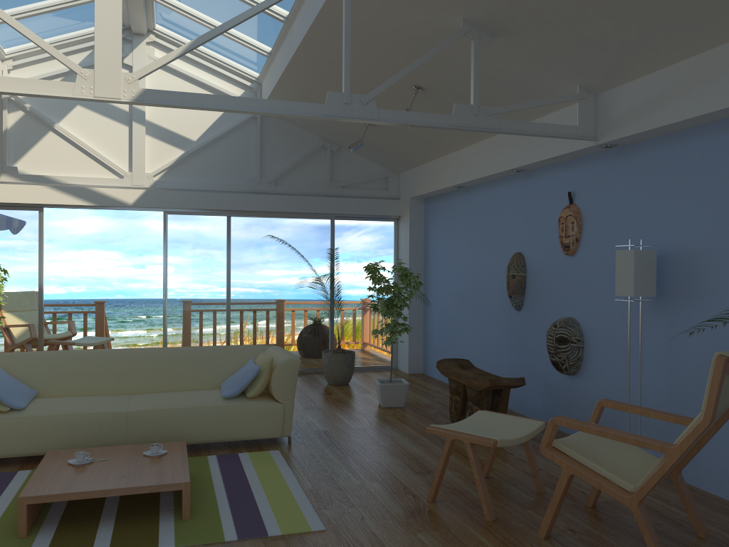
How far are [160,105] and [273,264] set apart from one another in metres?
4.28

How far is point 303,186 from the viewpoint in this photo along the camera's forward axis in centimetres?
788

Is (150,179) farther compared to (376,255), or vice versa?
(376,255)

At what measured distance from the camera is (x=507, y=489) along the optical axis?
12.4 feet

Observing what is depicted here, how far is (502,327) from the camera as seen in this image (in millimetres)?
6072

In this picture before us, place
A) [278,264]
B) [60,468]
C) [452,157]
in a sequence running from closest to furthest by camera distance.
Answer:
[60,468], [452,157], [278,264]

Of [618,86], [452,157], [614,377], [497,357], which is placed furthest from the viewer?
[452,157]

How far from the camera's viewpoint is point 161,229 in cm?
1365

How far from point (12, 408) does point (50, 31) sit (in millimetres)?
4360

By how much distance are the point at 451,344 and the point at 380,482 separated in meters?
3.42

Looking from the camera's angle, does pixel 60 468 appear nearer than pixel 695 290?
Yes

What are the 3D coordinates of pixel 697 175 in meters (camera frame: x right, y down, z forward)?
(2.03, -0.60, 3.85)

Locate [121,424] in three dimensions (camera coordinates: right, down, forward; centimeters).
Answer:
(-166, 103, 431)

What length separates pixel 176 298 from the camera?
742cm

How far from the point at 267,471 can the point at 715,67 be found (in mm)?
3557

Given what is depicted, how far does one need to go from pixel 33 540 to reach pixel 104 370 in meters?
2.00

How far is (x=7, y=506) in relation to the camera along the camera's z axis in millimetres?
3428

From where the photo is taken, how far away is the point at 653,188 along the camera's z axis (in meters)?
4.20

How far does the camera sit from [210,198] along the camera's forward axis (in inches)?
293

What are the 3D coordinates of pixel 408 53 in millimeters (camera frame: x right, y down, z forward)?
(343, -1700, 4872)

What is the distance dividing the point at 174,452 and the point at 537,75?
138 inches

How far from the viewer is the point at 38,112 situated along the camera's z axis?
6932 mm

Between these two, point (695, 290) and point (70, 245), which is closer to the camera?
point (695, 290)
